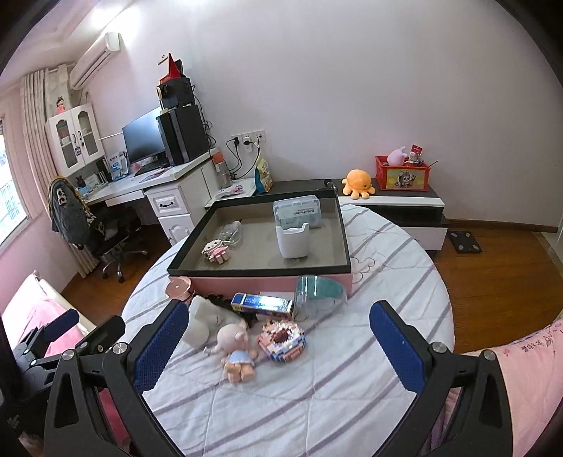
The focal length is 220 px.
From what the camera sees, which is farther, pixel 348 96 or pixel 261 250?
pixel 348 96

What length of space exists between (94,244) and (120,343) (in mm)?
1918

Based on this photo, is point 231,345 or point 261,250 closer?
point 231,345

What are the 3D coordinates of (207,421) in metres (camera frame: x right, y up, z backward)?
(-0.078, -0.201, -0.169)

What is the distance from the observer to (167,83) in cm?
96.3

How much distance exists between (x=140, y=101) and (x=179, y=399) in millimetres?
2077

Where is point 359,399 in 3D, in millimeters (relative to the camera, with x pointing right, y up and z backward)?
(85, -165, -168)

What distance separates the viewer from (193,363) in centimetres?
23.5

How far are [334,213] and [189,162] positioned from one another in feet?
3.673

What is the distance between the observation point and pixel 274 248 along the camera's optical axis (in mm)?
401

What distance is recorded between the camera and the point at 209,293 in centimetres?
32.6

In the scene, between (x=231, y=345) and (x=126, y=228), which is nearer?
(x=231, y=345)

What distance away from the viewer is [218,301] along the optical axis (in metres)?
0.313

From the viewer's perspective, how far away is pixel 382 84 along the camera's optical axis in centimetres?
96.5

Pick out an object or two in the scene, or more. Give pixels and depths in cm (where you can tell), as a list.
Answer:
- glass bottle (232, 234)
- desk (141, 183): 116.8 cm
- orange octopus (357, 181): 111.8 cm
- teal cup (320, 292): 25.6 cm
- brick donut (283, 339): 23.9 cm
- white holder (293, 241): 34.6 cm

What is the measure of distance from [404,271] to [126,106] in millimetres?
2294

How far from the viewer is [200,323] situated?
257mm

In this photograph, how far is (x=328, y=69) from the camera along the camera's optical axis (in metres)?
0.993
